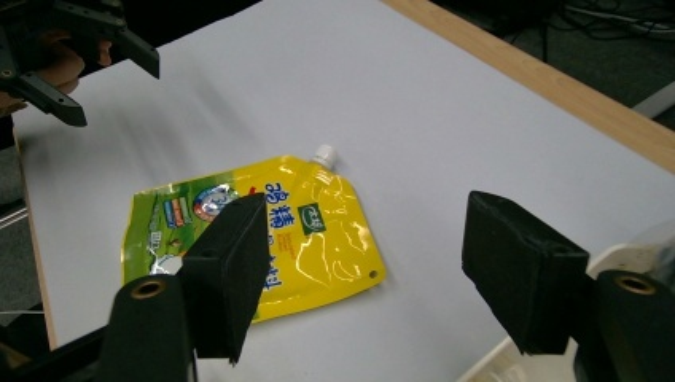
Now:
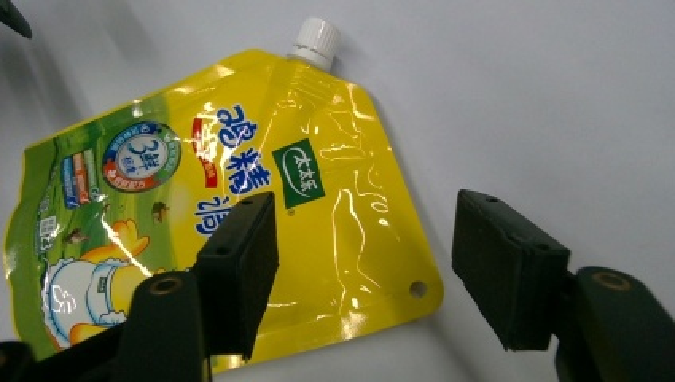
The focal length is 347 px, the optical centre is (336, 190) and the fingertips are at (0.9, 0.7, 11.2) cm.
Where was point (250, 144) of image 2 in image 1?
[284, 202]
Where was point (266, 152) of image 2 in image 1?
[293, 207]
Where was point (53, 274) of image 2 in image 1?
[159, 262]
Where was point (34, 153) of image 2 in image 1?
[139, 197]
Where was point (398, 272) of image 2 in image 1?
[363, 267]
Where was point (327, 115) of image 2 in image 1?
[329, 192]
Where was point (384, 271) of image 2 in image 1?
[355, 267]
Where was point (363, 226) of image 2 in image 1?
[345, 247]
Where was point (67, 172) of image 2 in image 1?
[168, 208]
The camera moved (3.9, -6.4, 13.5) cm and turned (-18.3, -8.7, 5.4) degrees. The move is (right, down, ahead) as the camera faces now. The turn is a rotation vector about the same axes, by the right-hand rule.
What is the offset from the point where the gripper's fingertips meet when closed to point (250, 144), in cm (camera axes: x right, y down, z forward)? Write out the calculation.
Same point in image 1: (284, 202)
Lens distortion: small
Corrected for the turn = (284, 202) rotated by (18.3, 8.7, -5.4) degrees = (332, 91)
Shift in x = 332 − 250 = 82 px
Pixels from centre = 332 − 336 = -4 px
Depth = (focal length × move right − pixels from centre × move ahead) ÷ shift = (347 × 3.9 − (-4) × 13.5) ÷ 82 = (1353.3 − (-54)) ÷ 82 = 1407.3 ÷ 82 = 17.2 cm
Right of the camera = (x − centre x) × depth ÷ focal length = (250 − 336) × 17.2 ÷ 347 = -4.3 cm
Down from the camera = (y − centre y) × depth ÷ focal length = (144 − 190) × 17.2 ÷ 347 = -2.3 cm
Offset = (right, down, depth) − fingertips = (-4.3, -2.3, 17.2) − (0.9, 0.7, 11.2) = (-5.2, -3.0, 6.0) cm
Between the fingers? no
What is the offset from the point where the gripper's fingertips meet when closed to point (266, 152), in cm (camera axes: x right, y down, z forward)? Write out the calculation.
Same point in image 1: (293, 207)
Lens distortion: small
Corrected for the turn = (293, 207) rotated by (18.3, 8.7, -5.4) degrees = (342, 96)
Shift in x = 342 − 266 = 76 px
Pixels from centre = 342 − 336 = 6 px
Depth = (focal length × move right − pixels from centre × move ahead) ÷ shift = (347 × 3.9 − 6 × 13.5) ÷ 76 = (1353.3 − 81) ÷ 76 = 1272.3 ÷ 76 = 16.7 cm
Right of the camera = (x − centre x) × depth ÷ focal length = (266 − 336) × 16.7 ÷ 347 = -3.4 cm
Down from the camera = (y − centre y) × depth ÷ focal length = (152 − 190) × 16.7 ÷ 347 = -1.8 cm
Offset = (right, down, depth) − fingertips = (-3.4, -1.8, 16.7) − (0.9, 0.7, 11.2) = (-4.3, -2.5, 5.5) cm
Between the fingers? no
